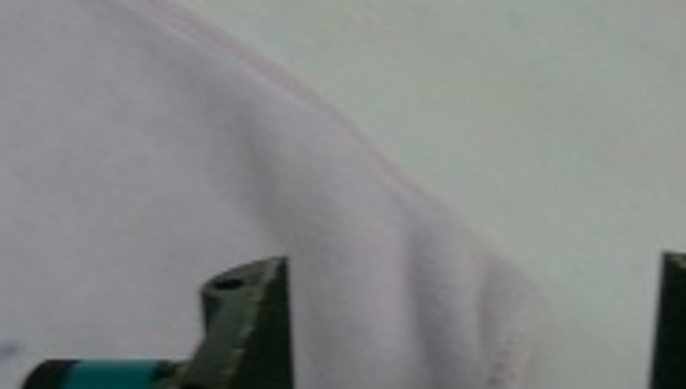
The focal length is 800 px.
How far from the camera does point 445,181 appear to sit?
0.598ft

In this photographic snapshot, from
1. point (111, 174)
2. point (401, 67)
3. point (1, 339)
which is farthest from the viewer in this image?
point (401, 67)

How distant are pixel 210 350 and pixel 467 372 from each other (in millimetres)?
86

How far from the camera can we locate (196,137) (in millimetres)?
185

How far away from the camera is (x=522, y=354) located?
15.7 cm

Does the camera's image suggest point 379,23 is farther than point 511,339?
Yes

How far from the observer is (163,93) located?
0.632 ft

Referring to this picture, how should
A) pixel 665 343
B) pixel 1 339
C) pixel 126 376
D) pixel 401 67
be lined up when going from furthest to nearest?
pixel 401 67
pixel 1 339
pixel 665 343
pixel 126 376

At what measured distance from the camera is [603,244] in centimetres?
17.3

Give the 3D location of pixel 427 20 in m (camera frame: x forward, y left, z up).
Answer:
(0.211, -0.022, 0.044)

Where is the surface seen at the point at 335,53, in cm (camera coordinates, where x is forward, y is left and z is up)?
(20.4, 0.1, 3.5)

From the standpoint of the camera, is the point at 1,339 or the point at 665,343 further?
the point at 1,339

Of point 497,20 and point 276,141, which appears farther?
point 497,20

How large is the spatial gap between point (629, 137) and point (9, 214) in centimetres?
14.1

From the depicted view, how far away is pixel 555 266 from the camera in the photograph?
0.17 metres

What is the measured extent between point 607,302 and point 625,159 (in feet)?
0.13

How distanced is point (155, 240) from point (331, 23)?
0.08 m

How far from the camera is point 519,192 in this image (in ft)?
0.59

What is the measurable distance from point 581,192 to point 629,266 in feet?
0.07

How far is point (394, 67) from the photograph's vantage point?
20.1 centimetres

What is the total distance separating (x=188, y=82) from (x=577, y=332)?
0.349 ft

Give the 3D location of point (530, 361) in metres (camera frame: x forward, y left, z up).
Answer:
(0.157, -0.038, -0.034)

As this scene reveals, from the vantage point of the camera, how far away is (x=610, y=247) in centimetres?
17.2
